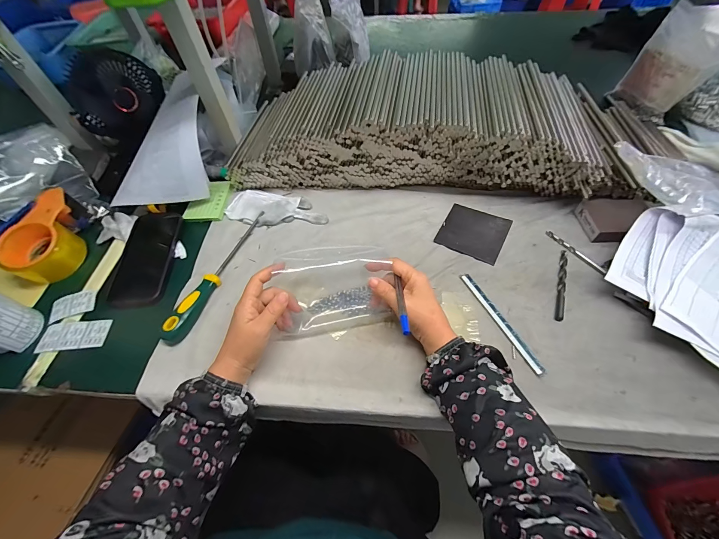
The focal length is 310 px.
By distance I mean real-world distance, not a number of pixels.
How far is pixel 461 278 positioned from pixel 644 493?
2.841 ft

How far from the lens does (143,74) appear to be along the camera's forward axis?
23.28 inches

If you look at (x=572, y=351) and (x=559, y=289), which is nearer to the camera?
(x=572, y=351)

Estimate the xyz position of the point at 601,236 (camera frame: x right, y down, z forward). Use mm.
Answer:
(365, -50, 462)

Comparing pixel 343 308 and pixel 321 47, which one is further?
pixel 321 47

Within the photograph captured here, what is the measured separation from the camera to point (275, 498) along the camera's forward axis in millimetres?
449

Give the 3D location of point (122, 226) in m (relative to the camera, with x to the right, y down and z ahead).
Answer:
(-0.401, -0.073, 0.518)

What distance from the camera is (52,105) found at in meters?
0.533

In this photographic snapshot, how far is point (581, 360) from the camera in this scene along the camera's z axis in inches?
14.88

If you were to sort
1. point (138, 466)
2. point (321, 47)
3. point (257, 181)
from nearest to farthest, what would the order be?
point (138, 466)
point (257, 181)
point (321, 47)

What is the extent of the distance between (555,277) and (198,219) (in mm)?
585

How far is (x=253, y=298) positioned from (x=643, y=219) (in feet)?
1.779

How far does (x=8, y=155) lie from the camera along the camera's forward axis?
0.526 metres

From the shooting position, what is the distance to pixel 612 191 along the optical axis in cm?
52.2

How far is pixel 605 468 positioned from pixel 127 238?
1.292 m

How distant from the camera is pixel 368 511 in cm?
42.5

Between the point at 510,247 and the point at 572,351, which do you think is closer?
the point at 572,351

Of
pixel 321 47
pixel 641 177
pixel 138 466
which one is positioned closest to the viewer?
pixel 138 466

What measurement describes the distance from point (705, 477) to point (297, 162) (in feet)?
3.901

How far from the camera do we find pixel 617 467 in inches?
33.09

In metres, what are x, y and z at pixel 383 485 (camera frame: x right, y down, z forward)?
(0.039, 0.355, 0.503)

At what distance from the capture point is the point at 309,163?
537mm

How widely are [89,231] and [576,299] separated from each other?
803 millimetres
